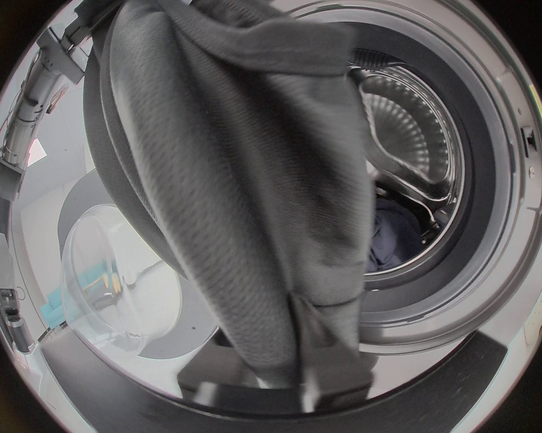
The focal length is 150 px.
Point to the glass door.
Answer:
(118,271)

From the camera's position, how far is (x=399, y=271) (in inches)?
5.78

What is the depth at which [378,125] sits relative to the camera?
254mm

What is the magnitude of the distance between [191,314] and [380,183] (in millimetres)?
492

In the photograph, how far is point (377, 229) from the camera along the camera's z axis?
0.709 feet

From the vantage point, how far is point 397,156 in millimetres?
247

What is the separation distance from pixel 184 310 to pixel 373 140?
0.533 m

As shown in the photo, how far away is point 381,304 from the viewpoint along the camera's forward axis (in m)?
0.126

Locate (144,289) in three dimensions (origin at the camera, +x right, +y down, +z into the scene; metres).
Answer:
(-0.238, 0.138, 0.200)

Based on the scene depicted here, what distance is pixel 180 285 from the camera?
0.221 m

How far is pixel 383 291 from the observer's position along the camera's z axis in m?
0.141

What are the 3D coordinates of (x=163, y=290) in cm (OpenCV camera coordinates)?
(-18.4, 12.8, 19.8)

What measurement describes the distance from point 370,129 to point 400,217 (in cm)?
20.7

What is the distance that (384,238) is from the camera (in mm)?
205

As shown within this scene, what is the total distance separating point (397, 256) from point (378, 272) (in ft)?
0.186
